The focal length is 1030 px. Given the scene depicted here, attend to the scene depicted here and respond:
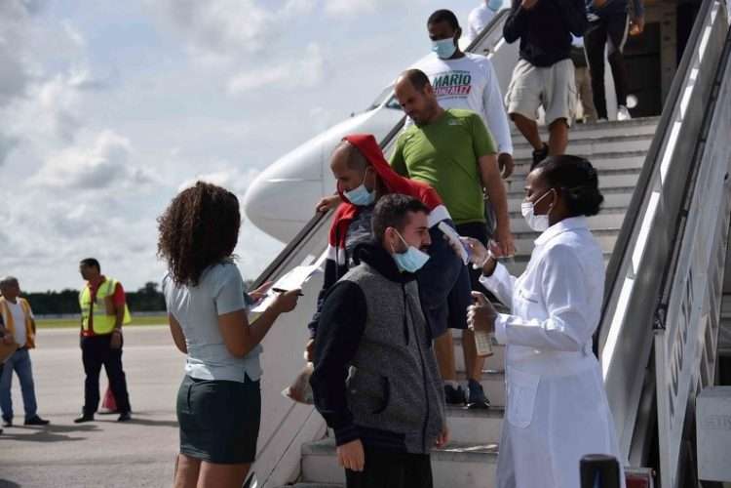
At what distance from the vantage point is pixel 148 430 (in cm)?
1007

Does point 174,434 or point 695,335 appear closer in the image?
point 695,335

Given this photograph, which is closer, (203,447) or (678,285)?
(203,447)

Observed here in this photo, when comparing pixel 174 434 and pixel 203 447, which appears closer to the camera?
pixel 203 447

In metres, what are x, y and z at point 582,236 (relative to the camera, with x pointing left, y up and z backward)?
(-0.69, 0.02, -3.28)

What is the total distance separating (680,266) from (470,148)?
46.5 inches

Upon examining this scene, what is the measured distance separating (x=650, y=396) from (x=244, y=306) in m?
2.16

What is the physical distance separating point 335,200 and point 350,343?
1738 millimetres

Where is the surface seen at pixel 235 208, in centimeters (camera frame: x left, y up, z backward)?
(45, 12, -359)

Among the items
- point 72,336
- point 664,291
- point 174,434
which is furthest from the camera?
point 72,336

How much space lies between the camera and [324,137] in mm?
9992

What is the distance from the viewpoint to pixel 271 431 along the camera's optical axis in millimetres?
4941

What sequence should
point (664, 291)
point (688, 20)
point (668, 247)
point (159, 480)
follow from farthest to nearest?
1. point (688, 20)
2. point (159, 480)
3. point (668, 247)
4. point (664, 291)

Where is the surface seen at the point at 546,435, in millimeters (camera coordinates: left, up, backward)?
(-565, -599, -3217)

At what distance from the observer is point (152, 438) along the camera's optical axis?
31.0 ft

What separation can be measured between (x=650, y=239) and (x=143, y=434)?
5.98 m

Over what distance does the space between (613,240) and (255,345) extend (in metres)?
3.54

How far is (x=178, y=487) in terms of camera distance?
3639 mm

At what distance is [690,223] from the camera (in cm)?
542

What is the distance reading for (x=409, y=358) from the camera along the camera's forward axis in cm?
329

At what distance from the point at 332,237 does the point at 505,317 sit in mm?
1049

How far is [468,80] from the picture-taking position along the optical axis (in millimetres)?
5871

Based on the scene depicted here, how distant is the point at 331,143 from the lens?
9711 millimetres
